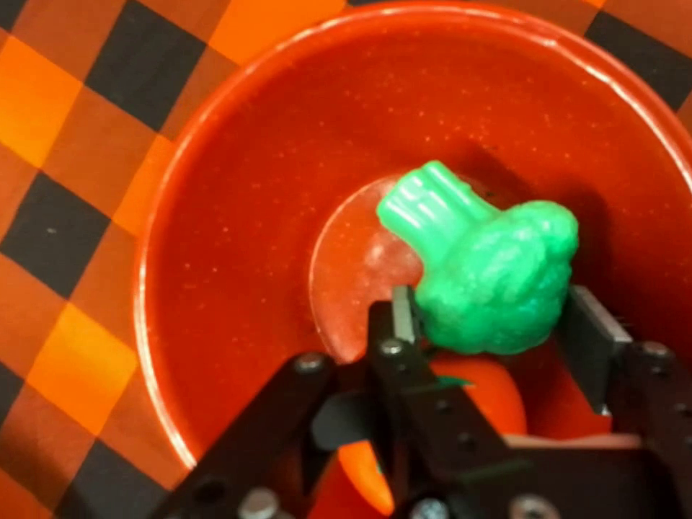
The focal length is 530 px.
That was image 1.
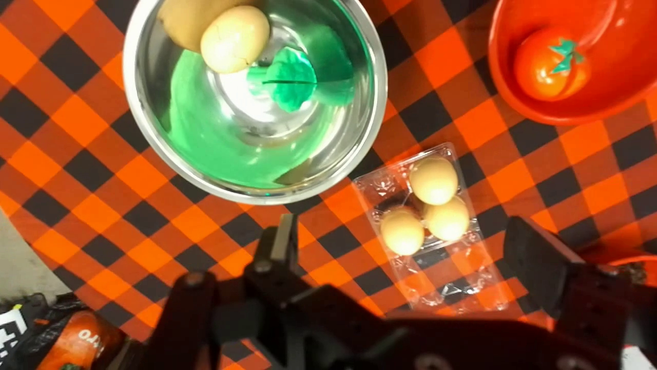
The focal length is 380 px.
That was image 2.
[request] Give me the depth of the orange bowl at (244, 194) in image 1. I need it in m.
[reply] 0.176
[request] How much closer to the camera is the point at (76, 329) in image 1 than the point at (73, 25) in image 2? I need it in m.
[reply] 0.104
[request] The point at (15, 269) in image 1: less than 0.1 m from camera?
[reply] no
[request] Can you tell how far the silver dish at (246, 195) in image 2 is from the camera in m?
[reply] 0.337
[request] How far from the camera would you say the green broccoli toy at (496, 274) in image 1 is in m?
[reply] 0.142
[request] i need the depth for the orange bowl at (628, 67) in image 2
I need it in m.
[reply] 0.327
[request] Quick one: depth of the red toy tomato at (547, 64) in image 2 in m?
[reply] 0.304
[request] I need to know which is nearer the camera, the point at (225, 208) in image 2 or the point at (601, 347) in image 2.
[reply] point at (601, 347) in image 2
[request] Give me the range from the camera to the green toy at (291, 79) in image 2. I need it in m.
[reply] 0.314
